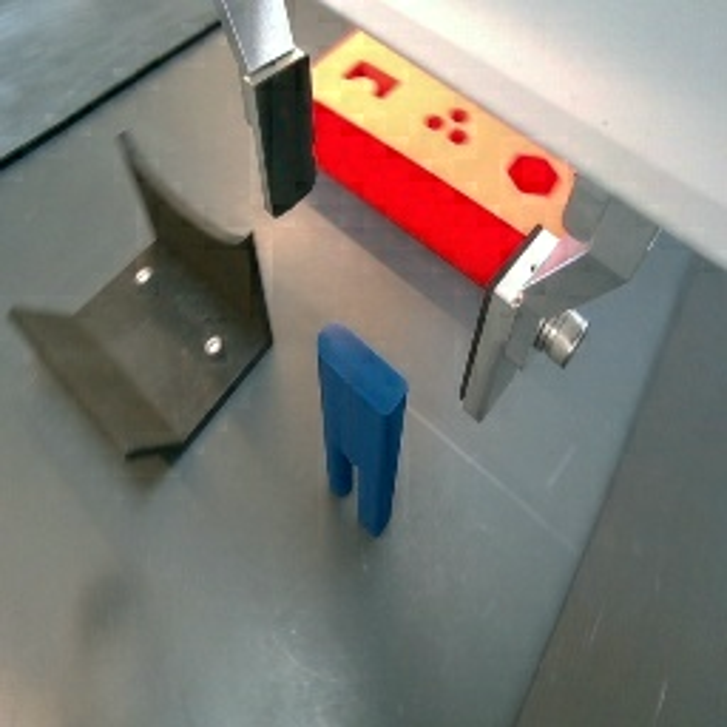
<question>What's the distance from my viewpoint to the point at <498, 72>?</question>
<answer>2.8 in</answer>
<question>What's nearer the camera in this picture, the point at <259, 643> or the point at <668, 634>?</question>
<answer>The point at <668, 634></answer>
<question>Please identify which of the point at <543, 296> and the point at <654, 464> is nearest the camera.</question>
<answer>The point at <543, 296></answer>
